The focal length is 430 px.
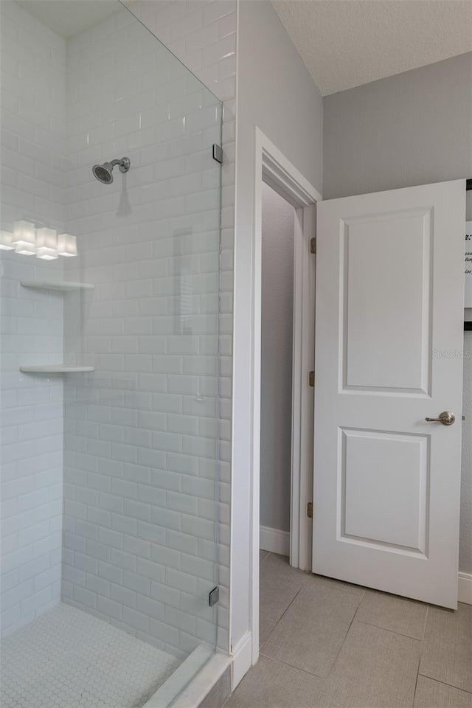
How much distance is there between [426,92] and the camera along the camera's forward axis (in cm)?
222

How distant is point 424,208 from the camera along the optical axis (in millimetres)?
2133

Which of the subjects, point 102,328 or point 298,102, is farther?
point 298,102

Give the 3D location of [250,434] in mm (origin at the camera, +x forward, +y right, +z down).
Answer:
(1722, 58, 322)

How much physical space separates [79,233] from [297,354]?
1401mm

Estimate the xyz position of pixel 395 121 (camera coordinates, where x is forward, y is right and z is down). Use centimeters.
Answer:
(230, 86, -125)

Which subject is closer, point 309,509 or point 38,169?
point 38,169

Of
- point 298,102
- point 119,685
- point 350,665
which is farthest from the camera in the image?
point 298,102

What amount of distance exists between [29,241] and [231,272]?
2.34 ft

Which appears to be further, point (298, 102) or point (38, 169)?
point (298, 102)

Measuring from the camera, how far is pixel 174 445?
5.30ft

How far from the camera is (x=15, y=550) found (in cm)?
154

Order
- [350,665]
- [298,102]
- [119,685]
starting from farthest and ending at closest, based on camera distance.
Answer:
[298,102]
[350,665]
[119,685]

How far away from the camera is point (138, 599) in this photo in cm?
161

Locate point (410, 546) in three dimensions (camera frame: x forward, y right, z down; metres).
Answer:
(2.17, 0.88, 0.98)

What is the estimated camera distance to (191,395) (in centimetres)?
161

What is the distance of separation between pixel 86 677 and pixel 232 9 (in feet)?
7.85

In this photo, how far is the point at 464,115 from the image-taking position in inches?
84.7

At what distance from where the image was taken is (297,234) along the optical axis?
2.49 m

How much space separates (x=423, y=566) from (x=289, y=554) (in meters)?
0.78

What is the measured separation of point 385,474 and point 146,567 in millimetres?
1283

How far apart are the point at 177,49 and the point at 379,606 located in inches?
105

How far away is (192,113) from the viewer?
1574mm
